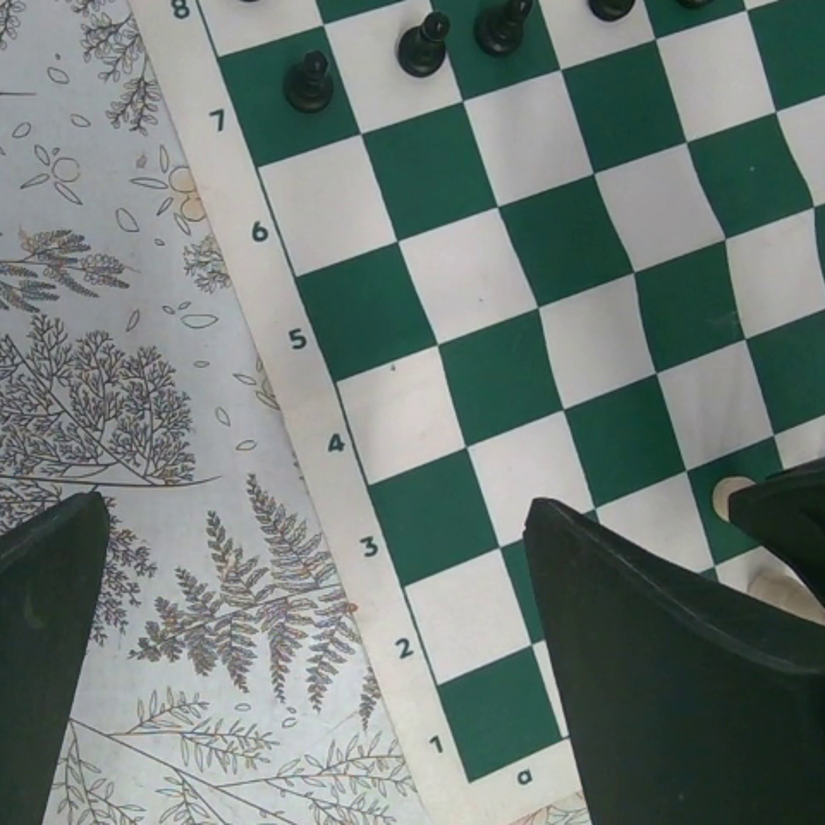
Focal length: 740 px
the pawn at (420,47) L/R of the jaws: Right
L/R of the board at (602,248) w.r.t. gripper: Right
